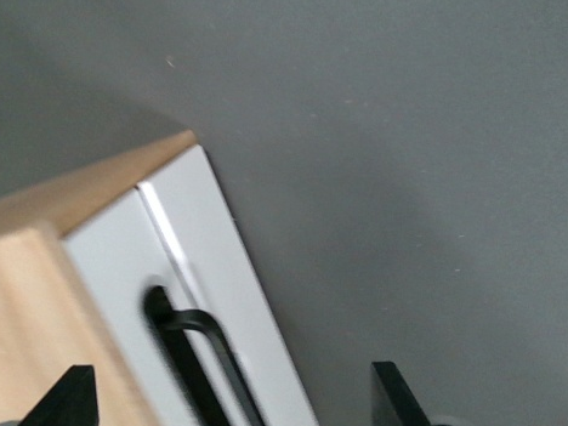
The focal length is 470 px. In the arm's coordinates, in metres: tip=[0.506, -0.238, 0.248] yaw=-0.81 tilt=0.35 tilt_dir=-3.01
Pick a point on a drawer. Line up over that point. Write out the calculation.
Drawer: at (231, 285)
Spot straight below the gripper: (314, 181)
Gap right in the image ≈ -0.058 m
Gap up in the image ≈ -0.070 m
Image right, in the arm's axes = (cos(yaw), sin(yaw)) = (cos(-0.81), sin(-0.81)) = (0.689, -0.724)
Image up, in the arm's axes = (-sin(yaw), cos(yaw)) = (0.724, 0.689)
Move = gap right × image right + gap up × image up = -0.058 × (0.689, -0.724) + (-0.070) × (0.724, 0.689) = (-0.091, -0.006) m
Goal = tip + move = (0.506, -0.238) + (-0.091, -0.006) = (0.415, -0.244) m
Length of the move = √((-0.091)² + (-0.006)²) = 0.091 m
Lined up to begin with (within 0.02 m)? 0.091 ≥ 0.02, so no
